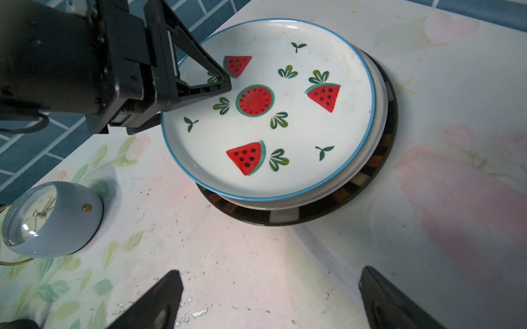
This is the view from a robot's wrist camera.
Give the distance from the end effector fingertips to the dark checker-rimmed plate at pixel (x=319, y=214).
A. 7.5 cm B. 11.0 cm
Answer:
A.
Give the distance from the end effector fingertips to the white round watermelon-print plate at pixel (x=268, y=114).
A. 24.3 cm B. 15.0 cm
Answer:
B.
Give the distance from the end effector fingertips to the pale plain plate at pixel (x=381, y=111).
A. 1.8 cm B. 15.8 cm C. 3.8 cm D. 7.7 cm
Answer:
B.
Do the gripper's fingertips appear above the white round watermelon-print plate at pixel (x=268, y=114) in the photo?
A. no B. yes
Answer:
A.
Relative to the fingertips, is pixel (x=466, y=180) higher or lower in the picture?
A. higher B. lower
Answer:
A.
